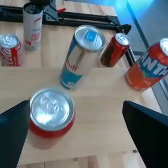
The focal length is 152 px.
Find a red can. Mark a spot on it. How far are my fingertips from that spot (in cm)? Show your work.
Where the fingertips would meet: pixel (80, 108), depth ≈ 10.9 cm
Red can: pixel (51, 113), depth ≈ 17.9 cm
Ahead = object depth − fingertip depth = 17.9 − 10.9 = 7.0 cm
Right of the fingertips ≈ -2.8 cm
Down from the fingertips ≈ 1.8 cm
Distance = √(ahead² + right² + down²) = √(7.0² + (-2.8)² + 1.8²) = 7.8 cm
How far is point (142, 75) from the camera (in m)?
0.326
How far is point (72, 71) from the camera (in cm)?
27.6
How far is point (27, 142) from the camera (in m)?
0.267
